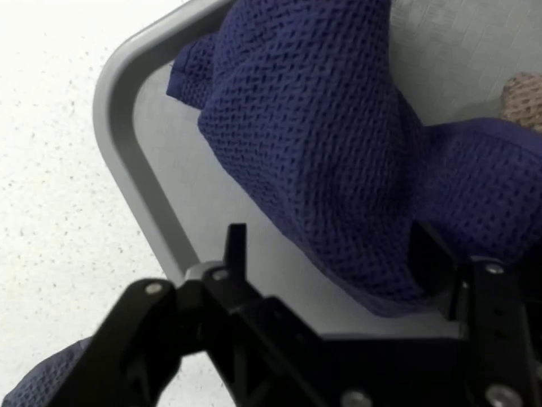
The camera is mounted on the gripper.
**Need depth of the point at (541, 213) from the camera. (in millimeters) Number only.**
131

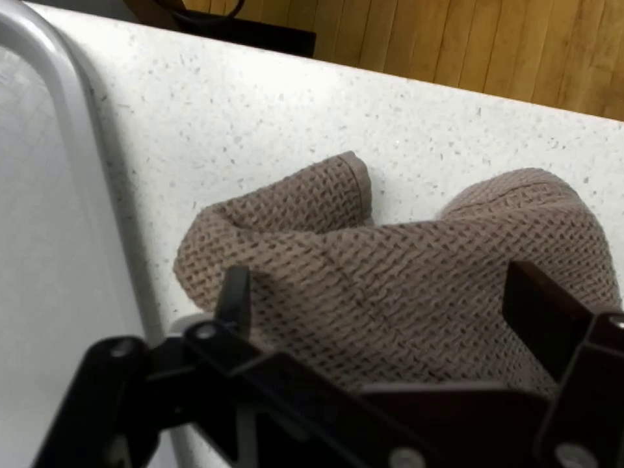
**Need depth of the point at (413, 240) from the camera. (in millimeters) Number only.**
173

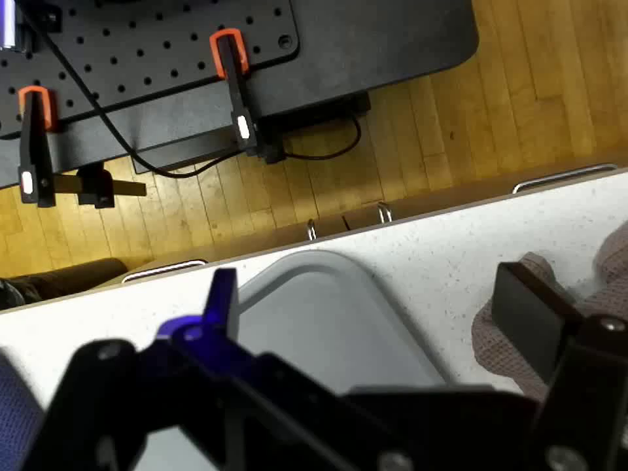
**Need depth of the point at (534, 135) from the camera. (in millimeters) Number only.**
1241

